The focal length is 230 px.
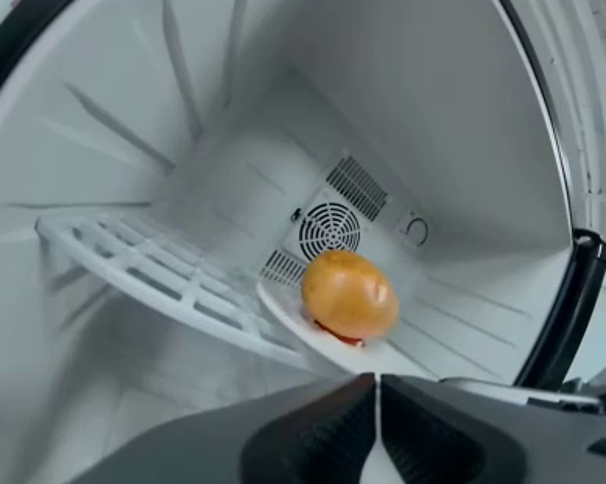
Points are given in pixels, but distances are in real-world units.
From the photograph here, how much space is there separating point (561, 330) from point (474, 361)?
11.1 centimetres

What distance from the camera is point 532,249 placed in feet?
0.675

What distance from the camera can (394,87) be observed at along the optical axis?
0.195m

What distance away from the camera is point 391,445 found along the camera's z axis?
83 mm

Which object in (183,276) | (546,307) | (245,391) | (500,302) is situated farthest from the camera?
(245,391)

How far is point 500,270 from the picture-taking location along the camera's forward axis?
0.764 ft

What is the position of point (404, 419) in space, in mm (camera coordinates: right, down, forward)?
(36, 73, 74)

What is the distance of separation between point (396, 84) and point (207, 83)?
16.0 centimetres

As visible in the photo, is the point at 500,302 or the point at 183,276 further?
the point at 500,302

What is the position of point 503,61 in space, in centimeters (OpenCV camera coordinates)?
(12.4, -13.2, 10.0)

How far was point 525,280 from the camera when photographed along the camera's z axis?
7.73 inches

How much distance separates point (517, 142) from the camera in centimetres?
13.9

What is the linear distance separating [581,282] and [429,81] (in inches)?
11.17

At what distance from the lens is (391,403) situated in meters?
0.084

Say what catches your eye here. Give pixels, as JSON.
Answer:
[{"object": "white wire shelf", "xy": [134, 259]}, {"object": "burger", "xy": [348, 296]}]

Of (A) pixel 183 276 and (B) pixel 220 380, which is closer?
(A) pixel 183 276

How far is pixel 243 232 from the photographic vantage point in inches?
10.70

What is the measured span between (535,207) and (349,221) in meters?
0.226
